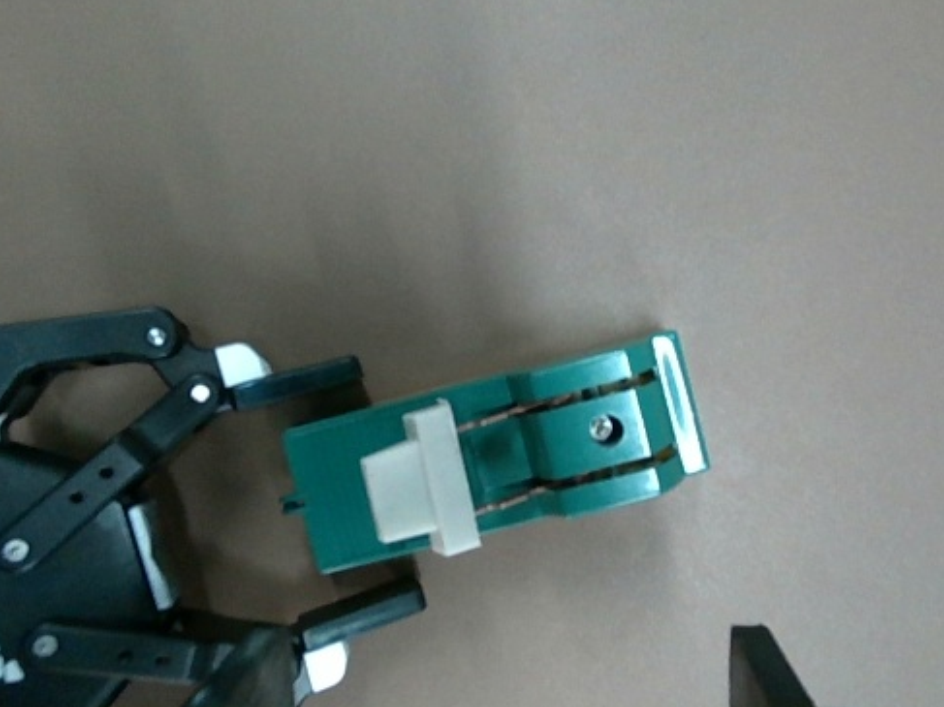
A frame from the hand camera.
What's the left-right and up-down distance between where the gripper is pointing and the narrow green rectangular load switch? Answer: Adjust 1.8 cm to the left and 3.5 cm up.
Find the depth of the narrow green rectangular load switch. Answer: Close to 19.1 cm.
